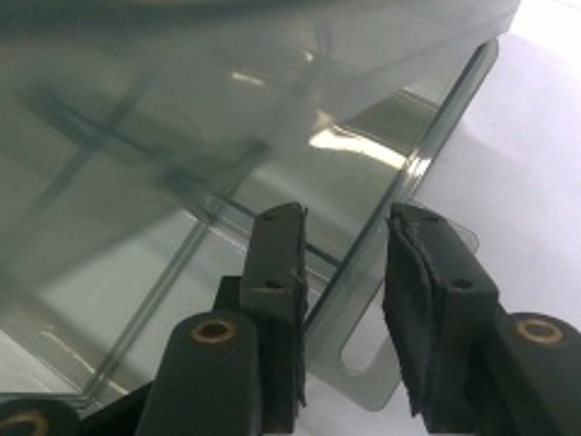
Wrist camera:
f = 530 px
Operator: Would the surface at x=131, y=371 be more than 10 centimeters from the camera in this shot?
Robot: yes
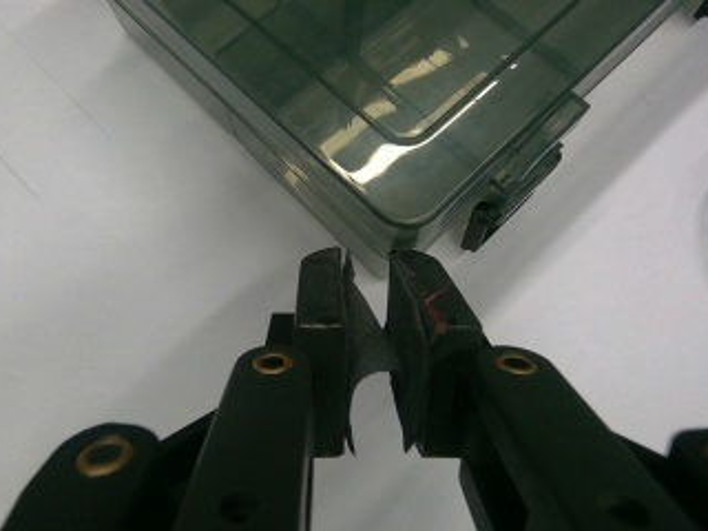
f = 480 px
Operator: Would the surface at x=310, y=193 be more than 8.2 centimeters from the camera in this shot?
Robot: yes
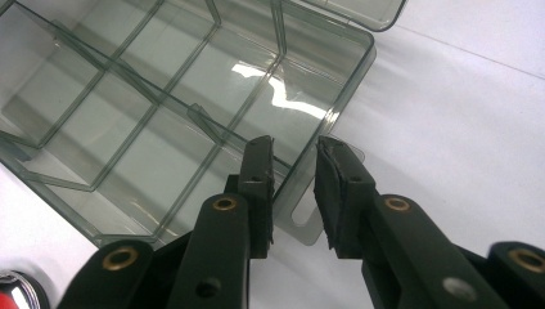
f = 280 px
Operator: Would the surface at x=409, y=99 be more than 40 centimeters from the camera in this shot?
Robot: no
